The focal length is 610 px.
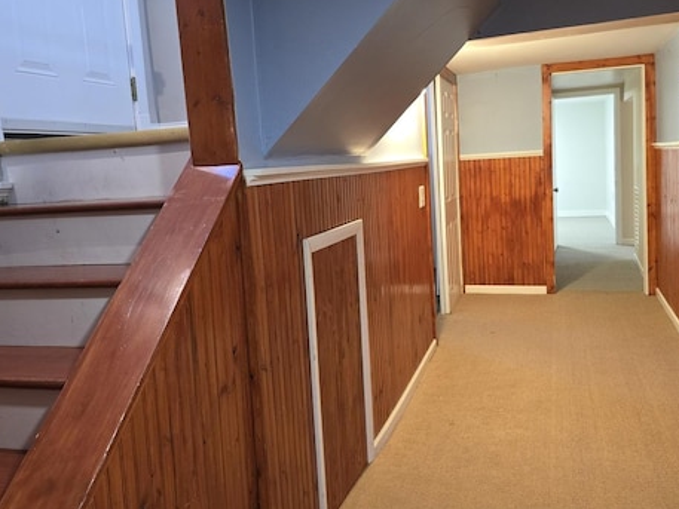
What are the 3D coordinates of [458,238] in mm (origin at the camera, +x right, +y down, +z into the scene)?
(1086, -151, 5491)

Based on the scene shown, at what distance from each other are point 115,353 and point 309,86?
895mm

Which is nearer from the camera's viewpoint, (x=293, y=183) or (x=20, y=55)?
(x=293, y=183)

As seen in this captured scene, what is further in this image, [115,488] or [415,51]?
[415,51]

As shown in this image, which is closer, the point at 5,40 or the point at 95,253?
the point at 95,253

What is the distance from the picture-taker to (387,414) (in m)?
2.90

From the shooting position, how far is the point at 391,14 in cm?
168

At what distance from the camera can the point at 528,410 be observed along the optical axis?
9.98ft

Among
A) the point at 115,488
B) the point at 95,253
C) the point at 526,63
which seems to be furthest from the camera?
the point at 526,63

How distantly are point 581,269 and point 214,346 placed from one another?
18.4ft

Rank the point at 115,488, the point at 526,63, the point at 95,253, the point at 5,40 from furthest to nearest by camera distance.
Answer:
the point at 526,63 > the point at 5,40 > the point at 95,253 > the point at 115,488

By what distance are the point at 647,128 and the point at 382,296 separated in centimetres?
339

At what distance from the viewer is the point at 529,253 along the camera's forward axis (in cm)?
543

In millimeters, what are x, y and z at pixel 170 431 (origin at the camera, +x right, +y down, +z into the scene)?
(-360, 376, 1333)

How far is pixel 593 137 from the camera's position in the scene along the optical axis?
1023 centimetres

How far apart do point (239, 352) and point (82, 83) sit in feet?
5.55

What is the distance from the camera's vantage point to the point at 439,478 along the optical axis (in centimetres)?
249

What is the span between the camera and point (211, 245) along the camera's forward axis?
148 cm

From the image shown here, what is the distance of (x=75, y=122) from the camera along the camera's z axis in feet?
8.68

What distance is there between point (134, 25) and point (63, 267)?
1625mm

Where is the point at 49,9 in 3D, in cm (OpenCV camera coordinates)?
(-118, -100, 250)

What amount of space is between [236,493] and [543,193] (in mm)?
4437

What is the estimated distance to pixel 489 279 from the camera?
5.61 metres
